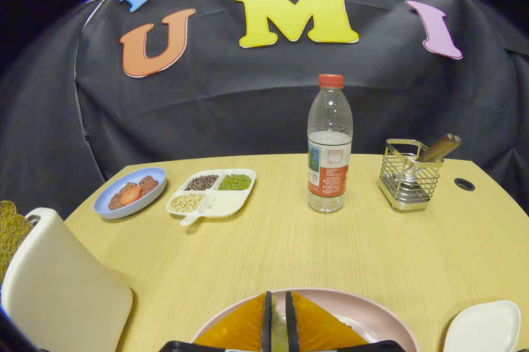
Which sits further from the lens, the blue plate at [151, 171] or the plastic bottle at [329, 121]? blue plate
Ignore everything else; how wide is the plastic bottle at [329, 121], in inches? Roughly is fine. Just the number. 2
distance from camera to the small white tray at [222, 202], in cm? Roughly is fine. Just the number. 37
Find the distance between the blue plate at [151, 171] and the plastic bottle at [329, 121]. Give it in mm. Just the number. 478
